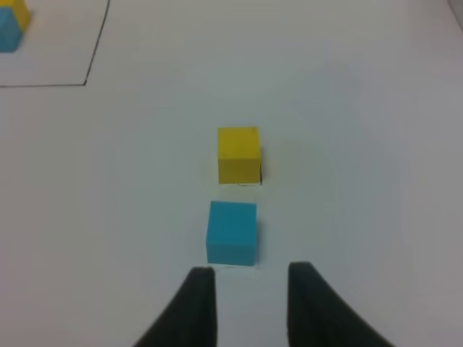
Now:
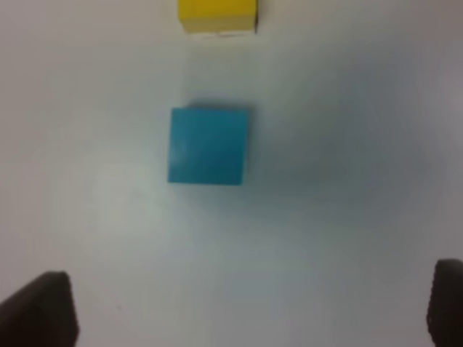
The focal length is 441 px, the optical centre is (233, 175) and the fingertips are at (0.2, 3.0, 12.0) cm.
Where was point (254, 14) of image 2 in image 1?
[259, 170]
